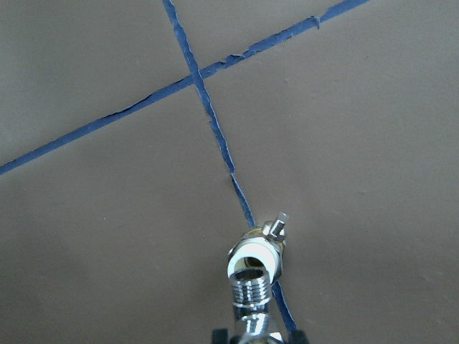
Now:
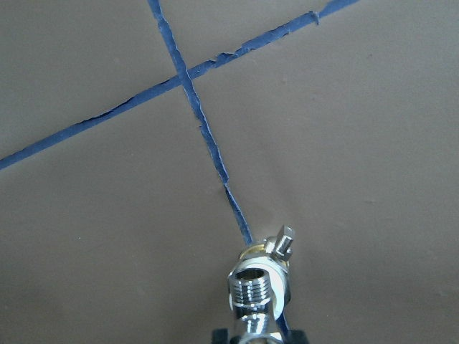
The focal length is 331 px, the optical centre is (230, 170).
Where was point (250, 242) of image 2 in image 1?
[253, 226]
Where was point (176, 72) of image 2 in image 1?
[190, 72]
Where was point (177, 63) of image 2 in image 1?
[190, 64]
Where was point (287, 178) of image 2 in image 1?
[288, 170]
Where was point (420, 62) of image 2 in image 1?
[413, 64]
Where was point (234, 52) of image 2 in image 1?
[242, 54]
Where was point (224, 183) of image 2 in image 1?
[231, 173]
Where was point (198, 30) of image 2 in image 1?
[209, 33]
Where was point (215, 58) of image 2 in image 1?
[224, 59]
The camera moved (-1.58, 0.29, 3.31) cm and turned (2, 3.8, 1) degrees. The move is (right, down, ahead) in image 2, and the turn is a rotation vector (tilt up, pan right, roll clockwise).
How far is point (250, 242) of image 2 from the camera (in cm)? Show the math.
Match in image 1: (253, 226)
Lens distortion: small
With the camera's turn undone = (253, 226) rotated by (-2, -3.8, -1) degrees = (232, 238)
Disparity in x = 232 - 250 = -18 px
Pixels from centre = 232 - 230 = 2 px
Depth = (focal length · move right - pixels from centre · move ahead) / disparity = (331 · (-1.58) - 2 · 3.31) / (-18) = (-522.98 - 6.62) / (-18) = -529.6 / (-18) = 29.4 cm
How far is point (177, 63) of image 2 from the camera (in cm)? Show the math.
Match in image 1: (190, 64)
Lens distortion: small
With the camera's turn undone = (190, 64) rotated by (-2, -3.8, -1) degrees = (166, 76)
Disparity in y = 76 - 63 = 13 px
Pixels from centre = 76 - 170 = -94 px
Depth = (focal length · move down - pixels from centre · move ahead) / disparity = (331 · 0.29 - (-94) · 3.31) / 13 = (95.99 - (-311.14)) / 13 = 407.13 / 13 = 31.3 cm
